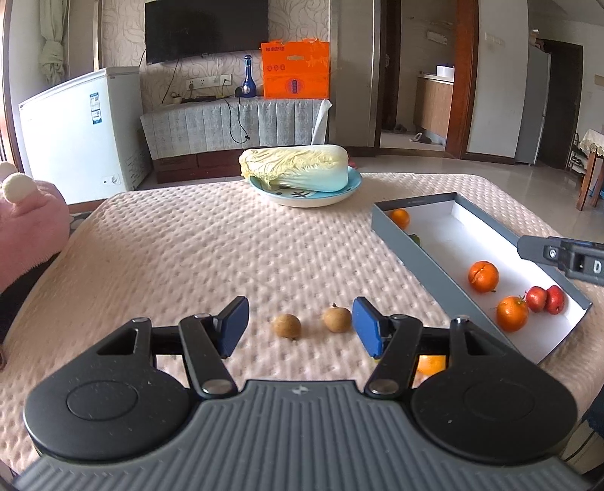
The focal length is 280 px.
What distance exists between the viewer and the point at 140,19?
1383 mm

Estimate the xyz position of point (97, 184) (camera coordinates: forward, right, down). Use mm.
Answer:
(1447, -1307, -334)

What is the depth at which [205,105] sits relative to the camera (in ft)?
5.037

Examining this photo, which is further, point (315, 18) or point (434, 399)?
point (315, 18)

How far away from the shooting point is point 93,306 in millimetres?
261

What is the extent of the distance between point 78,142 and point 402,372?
194.6 centimetres

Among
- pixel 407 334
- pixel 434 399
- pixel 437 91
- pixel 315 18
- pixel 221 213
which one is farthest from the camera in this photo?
pixel 437 91

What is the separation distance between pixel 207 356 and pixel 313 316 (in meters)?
0.208

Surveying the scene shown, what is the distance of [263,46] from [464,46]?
6.213ft

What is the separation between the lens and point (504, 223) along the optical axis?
43.0 cm

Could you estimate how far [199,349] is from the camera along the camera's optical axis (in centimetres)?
7.6

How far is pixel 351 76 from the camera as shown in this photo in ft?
6.139

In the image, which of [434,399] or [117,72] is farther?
[117,72]

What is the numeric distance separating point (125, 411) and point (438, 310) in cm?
29.7

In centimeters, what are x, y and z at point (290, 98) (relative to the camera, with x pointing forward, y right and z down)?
(160.1, -6.6, -85.6)

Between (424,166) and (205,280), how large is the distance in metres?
2.253

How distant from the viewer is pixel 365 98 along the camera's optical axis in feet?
6.493

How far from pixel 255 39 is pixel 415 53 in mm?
2283

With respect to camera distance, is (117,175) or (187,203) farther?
(117,175)

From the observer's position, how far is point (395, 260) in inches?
13.72

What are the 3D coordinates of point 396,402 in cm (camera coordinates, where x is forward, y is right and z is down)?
(5.4, 2.2, 3.8)

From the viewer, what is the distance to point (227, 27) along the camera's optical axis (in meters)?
1.518

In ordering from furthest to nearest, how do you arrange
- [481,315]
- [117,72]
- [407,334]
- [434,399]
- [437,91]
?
[437,91]
[117,72]
[481,315]
[407,334]
[434,399]
